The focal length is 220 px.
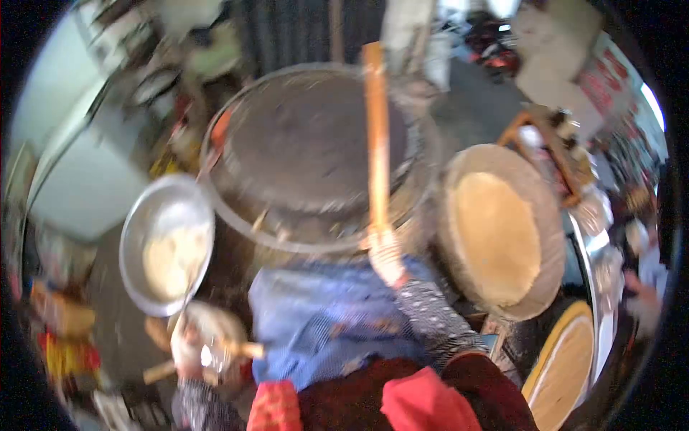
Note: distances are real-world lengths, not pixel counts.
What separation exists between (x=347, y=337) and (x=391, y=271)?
0.609 feet

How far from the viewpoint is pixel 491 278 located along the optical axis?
1.876ft

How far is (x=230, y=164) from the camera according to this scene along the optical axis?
23.08 inches

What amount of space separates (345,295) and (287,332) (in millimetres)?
186

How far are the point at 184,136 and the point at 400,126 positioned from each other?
1.15 meters

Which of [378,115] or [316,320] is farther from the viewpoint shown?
[316,320]

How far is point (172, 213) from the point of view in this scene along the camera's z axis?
0.72 m

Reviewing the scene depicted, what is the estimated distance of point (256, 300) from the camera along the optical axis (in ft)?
1.78

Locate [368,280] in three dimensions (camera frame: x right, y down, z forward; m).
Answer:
(0.089, 0.197, 0.623)

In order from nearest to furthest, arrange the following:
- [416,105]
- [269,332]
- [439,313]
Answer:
1. [439,313]
2. [269,332]
3. [416,105]

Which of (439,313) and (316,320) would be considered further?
(316,320)

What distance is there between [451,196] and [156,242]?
44.99 inches

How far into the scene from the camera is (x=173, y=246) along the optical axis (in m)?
0.68

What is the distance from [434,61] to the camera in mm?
1234

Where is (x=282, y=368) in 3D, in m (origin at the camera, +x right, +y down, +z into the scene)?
(-0.127, 0.354, 0.403)

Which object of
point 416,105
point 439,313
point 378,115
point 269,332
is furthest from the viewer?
point 416,105

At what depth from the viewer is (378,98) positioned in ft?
1.39

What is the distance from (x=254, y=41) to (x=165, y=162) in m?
0.90

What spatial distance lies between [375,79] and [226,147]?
0.49 m

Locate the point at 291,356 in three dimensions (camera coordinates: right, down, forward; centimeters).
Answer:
(-10.5, 32.4, 41.5)

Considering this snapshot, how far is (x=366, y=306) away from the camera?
54.5 cm

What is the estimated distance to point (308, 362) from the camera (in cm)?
39.7

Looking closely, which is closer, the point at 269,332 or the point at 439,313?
the point at 439,313
